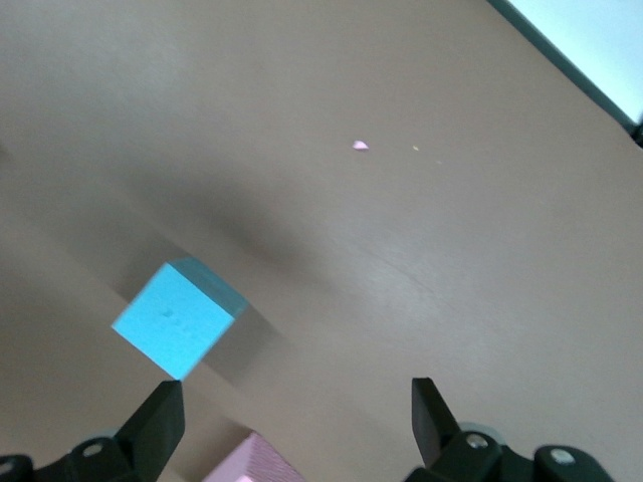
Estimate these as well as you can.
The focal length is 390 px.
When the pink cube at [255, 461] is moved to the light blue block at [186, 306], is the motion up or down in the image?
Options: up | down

up

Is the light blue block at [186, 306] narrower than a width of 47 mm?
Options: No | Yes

No

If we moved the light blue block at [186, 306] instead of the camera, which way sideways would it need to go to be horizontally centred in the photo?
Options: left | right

right

